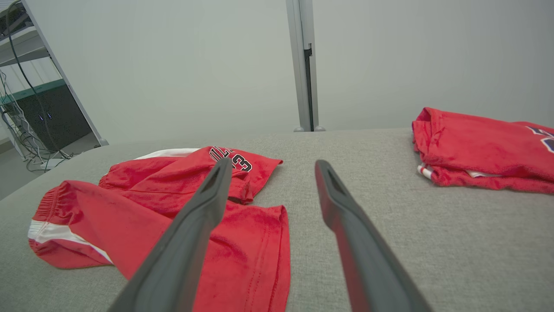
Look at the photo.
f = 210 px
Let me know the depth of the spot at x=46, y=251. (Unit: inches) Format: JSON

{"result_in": 9}

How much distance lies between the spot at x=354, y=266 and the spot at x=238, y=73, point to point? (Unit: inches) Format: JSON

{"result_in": 28}

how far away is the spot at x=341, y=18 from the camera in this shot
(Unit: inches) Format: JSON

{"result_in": 22}

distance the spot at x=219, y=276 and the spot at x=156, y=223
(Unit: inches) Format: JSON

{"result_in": 3}

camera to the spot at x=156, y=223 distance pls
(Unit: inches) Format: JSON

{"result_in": 8}

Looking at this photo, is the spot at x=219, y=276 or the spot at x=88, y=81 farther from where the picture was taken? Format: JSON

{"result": "spot at x=88, y=81"}

